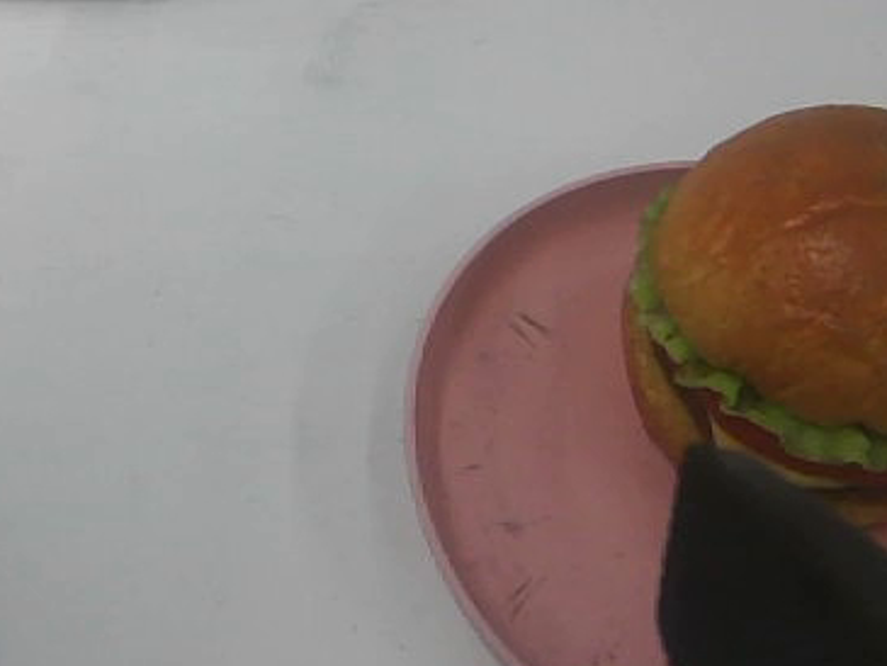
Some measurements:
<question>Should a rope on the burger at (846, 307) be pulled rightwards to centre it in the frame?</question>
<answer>No</answer>
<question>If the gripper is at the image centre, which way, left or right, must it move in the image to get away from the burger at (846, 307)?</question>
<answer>Left</answer>
